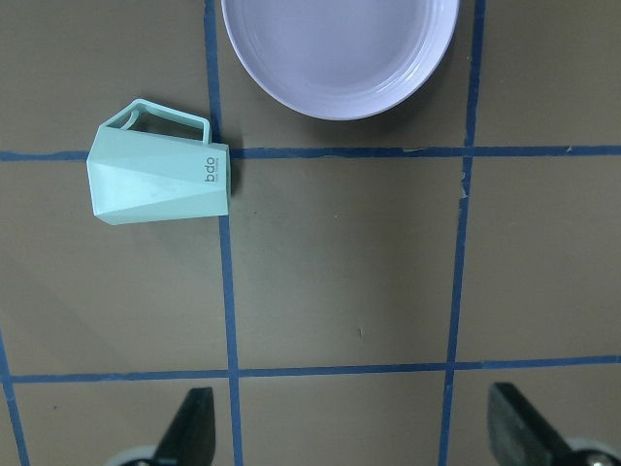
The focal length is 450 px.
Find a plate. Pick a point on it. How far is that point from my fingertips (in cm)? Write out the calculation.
Where the fingertips would meet: pixel (347, 396), depth ≈ 16.0 cm
Plate: pixel (333, 58), depth ≈ 40.9 cm
Ahead = object depth - fingertip depth = 40.9 - 16.0 = 24.9 cm
Right of the fingertips ≈ 0.6 cm
Down from the fingertips ≈ -21.8 cm
Straight-line distance = √(ahead² + right² + down²) = √(24.9² + 0.6² + (-21.8)²) = 33.1 cm
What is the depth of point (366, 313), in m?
0.482
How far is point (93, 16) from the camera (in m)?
0.397
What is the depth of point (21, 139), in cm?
42.1
